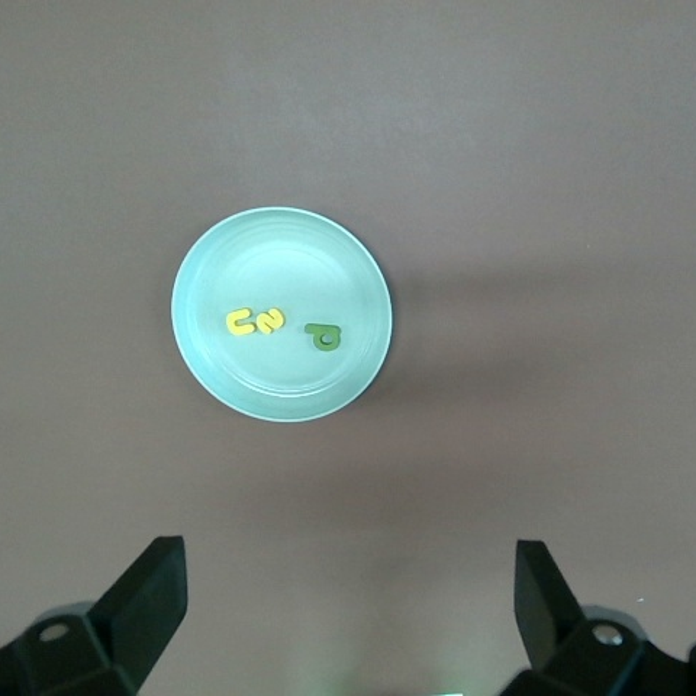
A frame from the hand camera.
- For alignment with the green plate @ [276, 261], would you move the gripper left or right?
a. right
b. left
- b
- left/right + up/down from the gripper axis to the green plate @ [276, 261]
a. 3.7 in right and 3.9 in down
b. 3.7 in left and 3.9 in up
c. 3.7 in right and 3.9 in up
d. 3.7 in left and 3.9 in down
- b
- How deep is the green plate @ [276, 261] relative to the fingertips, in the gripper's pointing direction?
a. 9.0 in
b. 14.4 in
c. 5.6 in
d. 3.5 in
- b
